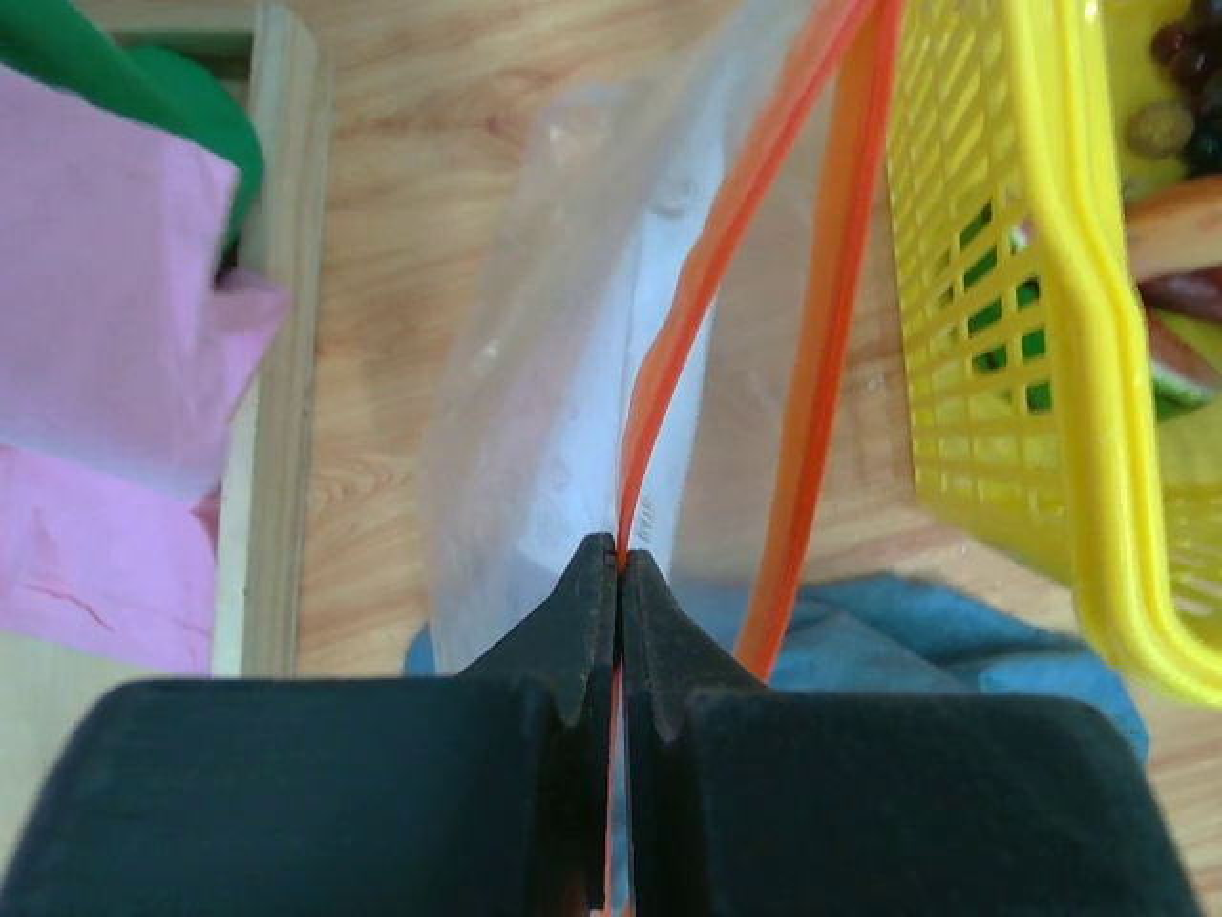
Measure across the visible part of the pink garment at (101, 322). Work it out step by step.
Real size: about 8.6 cm
Opposite edges: (60, 456), (161, 132)
Size in pixels = sqrt((161 - 60)^2 + (456 - 132)^2) = 339 px
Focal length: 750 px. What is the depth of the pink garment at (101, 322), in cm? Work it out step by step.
Distance from the camera = focal length * real size / size in pixels = 750 * 8.6 / 339 = 19.0 cm
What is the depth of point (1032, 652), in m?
0.373
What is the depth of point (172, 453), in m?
0.208
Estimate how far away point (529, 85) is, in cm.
41.2
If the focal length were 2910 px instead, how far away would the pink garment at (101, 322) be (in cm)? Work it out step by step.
Distance from the camera = focal length * real size / size in pixels = 2910 * 8.6 / 339 = 73.8 cm
